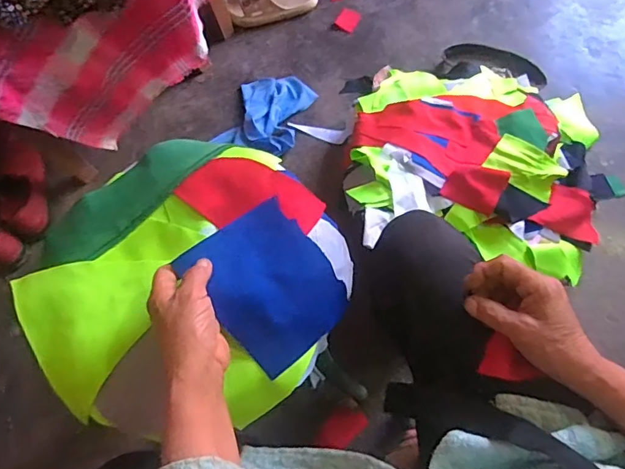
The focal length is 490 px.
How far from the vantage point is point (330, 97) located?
3.427 feet

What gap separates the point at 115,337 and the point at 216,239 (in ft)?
0.47

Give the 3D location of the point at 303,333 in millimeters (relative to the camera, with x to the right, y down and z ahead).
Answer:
(-8, 96, 507)

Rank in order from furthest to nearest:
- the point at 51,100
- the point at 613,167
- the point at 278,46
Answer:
the point at 278,46 > the point at 613,167 > the point at 51,100

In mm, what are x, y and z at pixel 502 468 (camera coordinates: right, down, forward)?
(150, 182, 400)

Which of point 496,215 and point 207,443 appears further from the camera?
point 496,215

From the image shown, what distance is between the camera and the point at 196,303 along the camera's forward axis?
424 mm

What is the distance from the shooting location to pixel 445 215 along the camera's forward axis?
2.804 ft

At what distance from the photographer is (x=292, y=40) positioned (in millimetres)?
1106

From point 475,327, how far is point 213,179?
0.31 metres

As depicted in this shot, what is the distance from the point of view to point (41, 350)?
51.2 cm

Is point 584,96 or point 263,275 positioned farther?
point 584,96

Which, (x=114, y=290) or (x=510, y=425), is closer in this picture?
(x=510, y=425)

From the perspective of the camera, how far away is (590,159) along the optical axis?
96.6cm

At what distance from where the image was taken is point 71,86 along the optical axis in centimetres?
83.8

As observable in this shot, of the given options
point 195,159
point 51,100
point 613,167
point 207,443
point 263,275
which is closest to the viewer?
point 207,443

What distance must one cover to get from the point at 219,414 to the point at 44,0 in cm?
61.0

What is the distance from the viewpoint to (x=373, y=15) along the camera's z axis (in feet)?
3.65

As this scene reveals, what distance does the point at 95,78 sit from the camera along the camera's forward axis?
850 millimetres

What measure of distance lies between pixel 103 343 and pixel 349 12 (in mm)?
930

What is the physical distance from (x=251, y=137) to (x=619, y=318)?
2.537ft

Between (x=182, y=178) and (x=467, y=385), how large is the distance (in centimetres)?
36.1

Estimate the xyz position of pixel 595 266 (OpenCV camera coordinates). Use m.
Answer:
(0.526, 0.056, 0.889)
